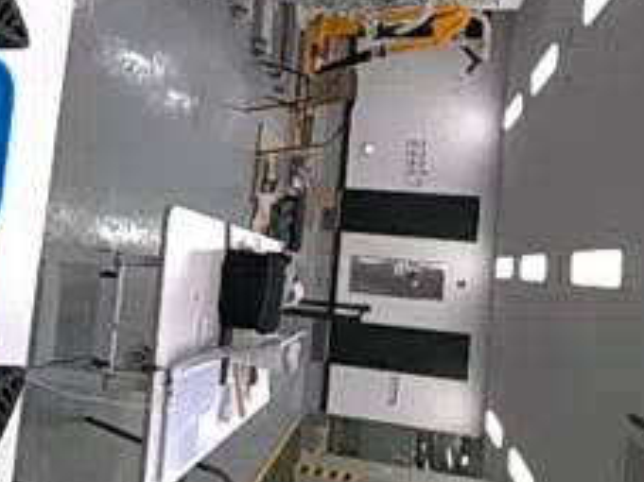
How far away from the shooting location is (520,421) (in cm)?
718.7

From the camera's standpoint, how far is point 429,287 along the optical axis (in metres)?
8.954

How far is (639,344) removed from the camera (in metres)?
4.190

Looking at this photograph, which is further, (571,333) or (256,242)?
(571,333)

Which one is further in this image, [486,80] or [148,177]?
[486,80]

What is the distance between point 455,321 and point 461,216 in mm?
1471

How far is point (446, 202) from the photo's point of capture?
897.3cm

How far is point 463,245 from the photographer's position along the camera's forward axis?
8936mm

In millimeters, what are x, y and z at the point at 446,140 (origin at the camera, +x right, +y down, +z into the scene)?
(1747, -1452, 8989)

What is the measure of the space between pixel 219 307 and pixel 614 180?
13.400 ft

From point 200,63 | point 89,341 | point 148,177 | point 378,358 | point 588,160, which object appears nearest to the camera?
point 89,341

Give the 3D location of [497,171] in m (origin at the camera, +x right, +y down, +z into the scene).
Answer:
(2.427, -0.990, 8.937)

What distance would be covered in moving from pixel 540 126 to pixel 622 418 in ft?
12.465

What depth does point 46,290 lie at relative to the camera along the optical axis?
134.9 cm

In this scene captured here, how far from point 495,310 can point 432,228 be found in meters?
1.406

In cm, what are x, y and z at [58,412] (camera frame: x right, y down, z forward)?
(-97.2, 63.5, 219.0)

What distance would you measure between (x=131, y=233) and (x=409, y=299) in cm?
662.6

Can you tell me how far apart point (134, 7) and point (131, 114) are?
492mm

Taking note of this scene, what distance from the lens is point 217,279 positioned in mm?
1557

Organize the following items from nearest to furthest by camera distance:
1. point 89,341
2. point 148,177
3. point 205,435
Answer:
point 205,435, point 89,341, point 148,177

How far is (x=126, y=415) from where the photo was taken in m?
2.666

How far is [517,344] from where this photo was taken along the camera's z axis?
7530 mm

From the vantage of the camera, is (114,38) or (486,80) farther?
(486,80)
